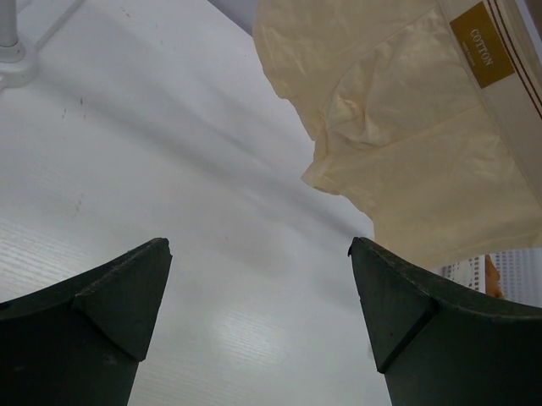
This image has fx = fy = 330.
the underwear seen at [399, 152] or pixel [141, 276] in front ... pixel [141, 276]
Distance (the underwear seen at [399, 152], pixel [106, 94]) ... 350 mm
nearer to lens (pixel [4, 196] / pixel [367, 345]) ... pixel [4, 196]
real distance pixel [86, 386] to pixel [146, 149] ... 370 mm
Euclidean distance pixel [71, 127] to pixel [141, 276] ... 334 mm
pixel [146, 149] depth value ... 417 mm
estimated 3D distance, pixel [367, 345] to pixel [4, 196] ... 523 mm
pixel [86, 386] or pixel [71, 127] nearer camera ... pixel [86, 386]
